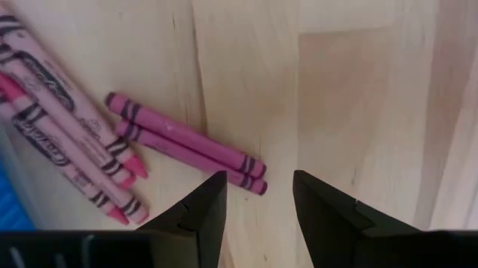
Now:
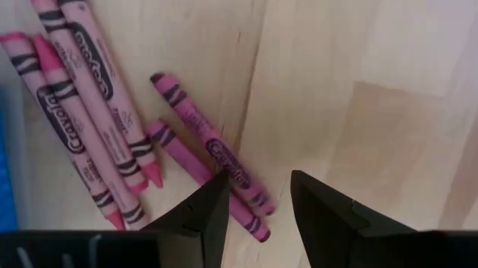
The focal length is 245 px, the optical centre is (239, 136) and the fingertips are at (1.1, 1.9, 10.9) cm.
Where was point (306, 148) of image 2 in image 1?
[271, 110]
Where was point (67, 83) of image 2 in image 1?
[34, 107]
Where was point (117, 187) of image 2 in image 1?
[108, 187]
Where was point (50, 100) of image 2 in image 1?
[25, 125]
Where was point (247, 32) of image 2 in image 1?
[180, 20]
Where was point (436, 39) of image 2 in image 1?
out of view
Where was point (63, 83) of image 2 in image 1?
[30, 107]
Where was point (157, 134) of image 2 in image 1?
[127, 131]
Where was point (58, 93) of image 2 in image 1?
[29, 117]
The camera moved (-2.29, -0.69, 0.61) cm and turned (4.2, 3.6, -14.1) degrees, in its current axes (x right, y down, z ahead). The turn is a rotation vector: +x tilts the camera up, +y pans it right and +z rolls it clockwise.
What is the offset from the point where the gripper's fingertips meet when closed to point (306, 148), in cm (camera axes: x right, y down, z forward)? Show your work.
Same point in image 1: (271, 110)
Lens distortion: small
Without the rotation = (271, 110) rotated by (-4.2, -3.6, 14.1) degrees = (259, 135)
Shift in x = 259 - 306 = -47 px
Pixels from centre = 259 - 239 = 20 px
Depth = (focal length · move right - pixels from centre · move ahead) / shift = (245 · (-2.29) - 20 · 0.61) / (-47) = (-561.05 - 12.2) / (-47) = -573.25 / (-47) = 12.2 cm
Right of the camera = (x - centre x) · depth / focal length = (306 - 239) · 12.2 / 245 = 3.3 cm
Down from the camera = (y - centre y) · depth / focal length = (148 - 136) · 12.2 / 245 = 0.6 cm
From the fingertips = (right, down, depth) - fingertips = (3.3, 0.6, 12.2) - (1.1, 1.9, 10.9) = (2.2, -1.3, 1.3) cm
Between the fingers? no
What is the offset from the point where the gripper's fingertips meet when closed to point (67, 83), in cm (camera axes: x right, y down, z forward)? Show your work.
Same point in image 1: (34, 107)
Lens distortion: small
Without the rotation = (34, 107) rotated by (-4.2, -3.6, 14.1) degrees = (22, 71)
Shift in x = 22 - 67 = -45 px
Pixels from centre = 22 - 239 = -217 px
Depth = (focal length · move right - pixels from centre · move ahead) / shift = (245 · (-2.29) - (-217) · 0.61) / (-45) = (-561.05 - (-132.37)) / (-45) = -428.68 / (-45) = 9.5 cm
Right of the camera = (x - centre x) · depth / focal length = (67 - 239) · 9.5 / 245 = -6.7 cm
Down from the camera = (y - centre y) · depth / focal length = (83 - 136) · 9.5 / 245 = -2.1 cm
From the fingertips = (right, down, depth) - fingertips = (-6.7, -2.1, 9.5) - (1.1, 1.9, 10.9) = (-7.8, -4.0, -1.4) cm
Between the fingers? no
